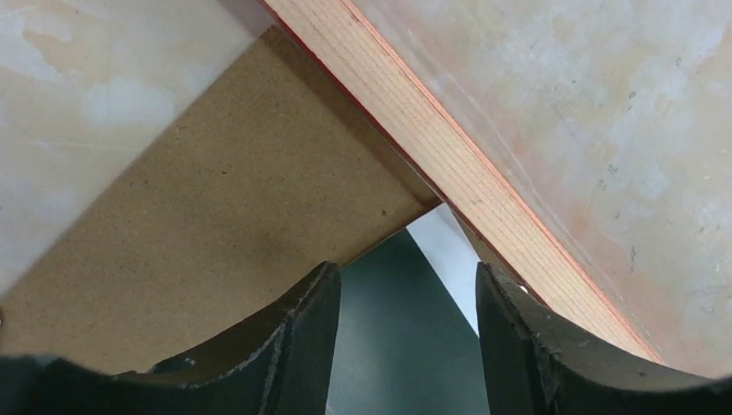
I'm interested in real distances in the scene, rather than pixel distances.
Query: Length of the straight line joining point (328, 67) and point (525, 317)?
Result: 86 mm
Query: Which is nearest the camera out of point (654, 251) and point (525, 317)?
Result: point (525, 317)
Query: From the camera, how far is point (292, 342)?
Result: 91 mm
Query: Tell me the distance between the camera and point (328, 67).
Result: 136 mm
